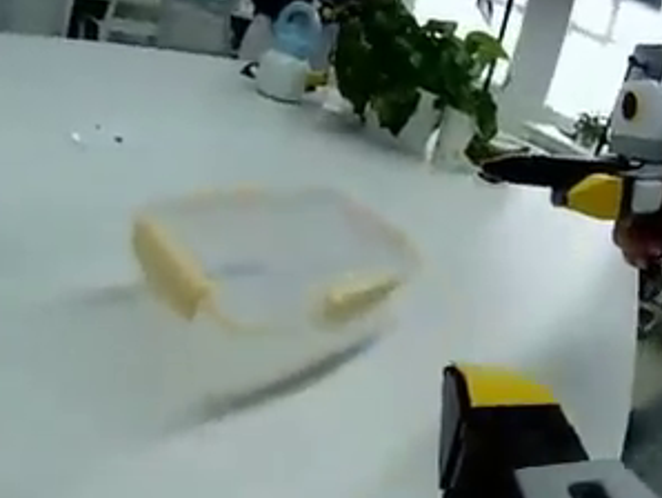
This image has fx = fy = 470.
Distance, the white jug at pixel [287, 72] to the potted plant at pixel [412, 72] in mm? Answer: The white jug at pixel [287, 72] and the potted plant at pixel [412, 72] sit about 283mm from each other.
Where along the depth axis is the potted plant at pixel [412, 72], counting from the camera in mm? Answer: The distance between the lens and the potted plant at pixel [412, 72] is 782mm.
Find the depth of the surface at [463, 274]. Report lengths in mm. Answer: In this image, the depth of the surface at [463, 274] is roughly 502mm.
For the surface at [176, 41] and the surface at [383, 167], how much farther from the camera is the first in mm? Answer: The camera's distance to the surface at [176, 41] is greater than its distance to the surface at [383, 167] by 1718mm.
